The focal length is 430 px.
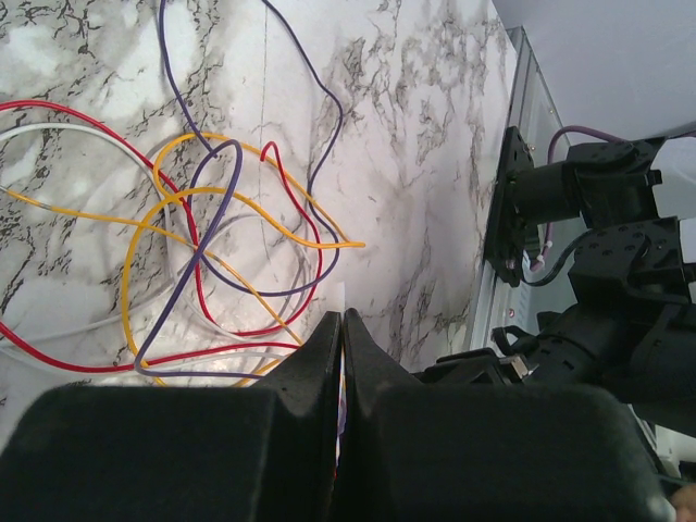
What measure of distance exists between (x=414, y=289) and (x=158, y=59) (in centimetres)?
21.6

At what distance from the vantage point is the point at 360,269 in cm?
27.3

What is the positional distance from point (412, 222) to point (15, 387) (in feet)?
0.839

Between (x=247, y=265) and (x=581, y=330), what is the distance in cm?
20.4

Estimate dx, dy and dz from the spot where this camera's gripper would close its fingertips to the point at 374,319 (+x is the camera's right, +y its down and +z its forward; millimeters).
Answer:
(24, 19, 127)

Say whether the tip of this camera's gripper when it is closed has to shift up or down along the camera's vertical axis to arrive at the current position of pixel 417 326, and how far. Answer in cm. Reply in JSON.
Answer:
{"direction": "down", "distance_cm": 2.9}

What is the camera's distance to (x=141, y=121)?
0.589 ft

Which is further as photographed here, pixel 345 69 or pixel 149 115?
pixel 345 69

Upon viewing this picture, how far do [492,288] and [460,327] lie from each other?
0.082 meters

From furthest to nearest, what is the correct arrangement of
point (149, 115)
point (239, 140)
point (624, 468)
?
point (239, 140) → point (149, 115) → point (624, 468)

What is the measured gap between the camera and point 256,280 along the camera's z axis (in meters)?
0.212

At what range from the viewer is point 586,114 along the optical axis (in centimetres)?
71.2

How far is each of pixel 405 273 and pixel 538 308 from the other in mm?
281

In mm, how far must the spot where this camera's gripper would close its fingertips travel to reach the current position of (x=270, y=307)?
75

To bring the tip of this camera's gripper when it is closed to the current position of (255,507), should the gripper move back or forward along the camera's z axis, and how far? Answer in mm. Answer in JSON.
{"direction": "back", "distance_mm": 119}

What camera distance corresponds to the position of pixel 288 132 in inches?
9.54

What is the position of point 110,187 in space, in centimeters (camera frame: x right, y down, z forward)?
(-9.3, -3.0, 16.6)

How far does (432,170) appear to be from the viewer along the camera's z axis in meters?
0.359

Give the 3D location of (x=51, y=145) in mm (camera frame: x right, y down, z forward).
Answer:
(-108, -43, 153)

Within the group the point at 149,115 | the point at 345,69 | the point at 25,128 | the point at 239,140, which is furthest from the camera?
the point at 345,69

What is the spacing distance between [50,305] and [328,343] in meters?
0.106

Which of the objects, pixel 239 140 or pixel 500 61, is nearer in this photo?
pixel 239 140

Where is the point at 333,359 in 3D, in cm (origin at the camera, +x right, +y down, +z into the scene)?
(-0.3, 2.2, 9.8)

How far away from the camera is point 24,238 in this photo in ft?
0.472

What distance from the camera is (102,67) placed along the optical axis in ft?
0.559

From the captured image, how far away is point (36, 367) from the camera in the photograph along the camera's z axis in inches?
5.57
